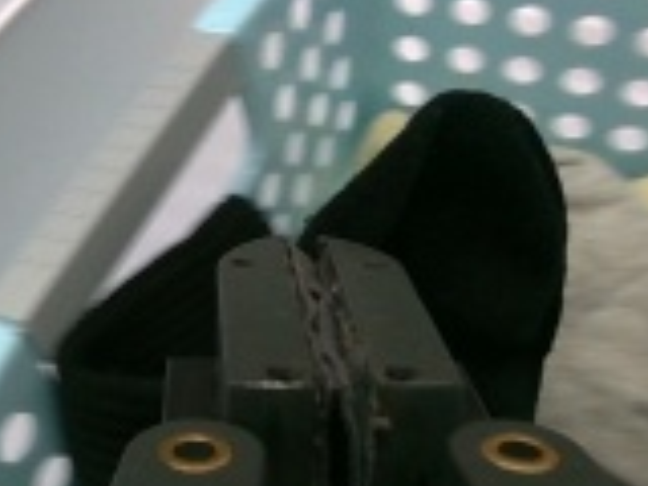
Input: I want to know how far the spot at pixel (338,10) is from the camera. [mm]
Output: Estimated at 229 millimeters.
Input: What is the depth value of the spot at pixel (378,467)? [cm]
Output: The camera is 7.9 centimeters from the spot at pixel (378,467).
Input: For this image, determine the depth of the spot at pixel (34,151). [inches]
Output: Close to 9.2 inches.
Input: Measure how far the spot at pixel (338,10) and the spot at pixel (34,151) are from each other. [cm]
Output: Just about 8.9 centimeters.
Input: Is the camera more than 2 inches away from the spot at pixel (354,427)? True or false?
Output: True.
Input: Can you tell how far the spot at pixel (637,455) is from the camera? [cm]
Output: It's 17.2 centimeters away.
